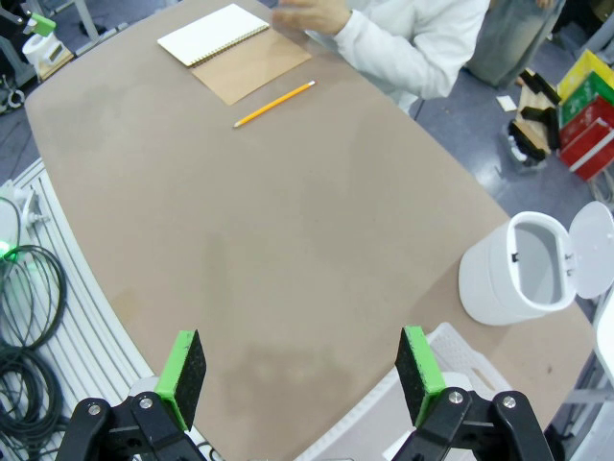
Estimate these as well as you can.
Depth reading at point column 331, row 66? Roughly is fine. Tell me briefly.
63 cm.
what is the distance from camera to point column 484, row 169 minus the distance to point column 97, row 219
Roughly is fine. Tell me briefly.
Close to 119 cm.
Measure how much further back point column 481, row 140 is relative to point column 508, row 345. Roughly is fine. Answer in a sentence.
Depth difference is 127 cm.
